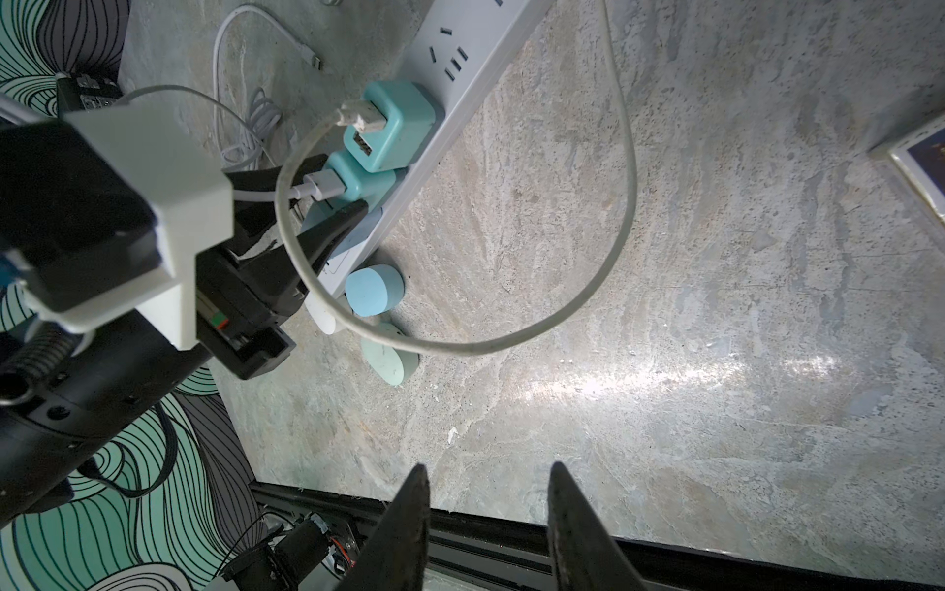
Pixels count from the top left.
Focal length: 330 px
Would it be accurate to say the power strip is farther from the camera than the pale blue charger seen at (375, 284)? -> no
If this scene were split into depth-ordered layers for compositing, would the layer for the power strip sit above the layer for the pale blue charger? -> yes
If the photo is trimmed a little at a time from the bottom, which of the power strip or the pale blue charger gets cut off first? -> the pale blue charger
If a scanner read this picture from top to bottom, which of the pale blue charger or the power strip would get scanned last? -> the pale blue charger
